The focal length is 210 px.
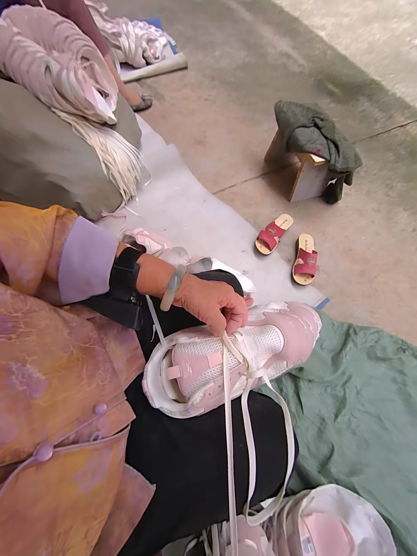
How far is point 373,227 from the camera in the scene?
0.95 metres

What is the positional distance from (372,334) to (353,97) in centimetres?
150.8

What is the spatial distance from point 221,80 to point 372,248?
135.7 centimetres

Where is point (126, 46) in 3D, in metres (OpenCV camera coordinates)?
(-0.493, -1.388, 1.260)

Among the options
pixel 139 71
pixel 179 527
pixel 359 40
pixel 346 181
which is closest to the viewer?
pixel 179 527

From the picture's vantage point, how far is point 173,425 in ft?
1.00

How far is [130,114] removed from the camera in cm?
98.1

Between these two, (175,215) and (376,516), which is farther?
(175,215)

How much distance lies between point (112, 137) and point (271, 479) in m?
1.10

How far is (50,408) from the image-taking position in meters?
0.17

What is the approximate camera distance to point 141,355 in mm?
335

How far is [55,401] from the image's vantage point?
0.17 metres

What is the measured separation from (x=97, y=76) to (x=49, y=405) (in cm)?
113.3

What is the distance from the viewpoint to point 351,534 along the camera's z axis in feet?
1.51

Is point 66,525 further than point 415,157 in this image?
No

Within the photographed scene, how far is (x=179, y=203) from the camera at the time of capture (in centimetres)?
96.2

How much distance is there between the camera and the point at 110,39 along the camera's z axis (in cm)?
102.2

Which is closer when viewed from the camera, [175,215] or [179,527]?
[179,527]

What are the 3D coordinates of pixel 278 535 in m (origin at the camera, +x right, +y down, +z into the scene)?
(0.160, 0.591, 0.482)

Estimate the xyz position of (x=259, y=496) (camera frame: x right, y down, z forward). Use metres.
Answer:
(0.069, 0.294, 0.284)

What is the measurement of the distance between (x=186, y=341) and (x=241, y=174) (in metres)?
0.96

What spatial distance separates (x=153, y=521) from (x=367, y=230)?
45.47 inches

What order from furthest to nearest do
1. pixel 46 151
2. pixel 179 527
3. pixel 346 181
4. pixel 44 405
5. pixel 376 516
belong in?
1. pixel 346 181
2. pixel 46 151
3. pixel 376 516
4. pixel 179 527
5. pixel 44 405
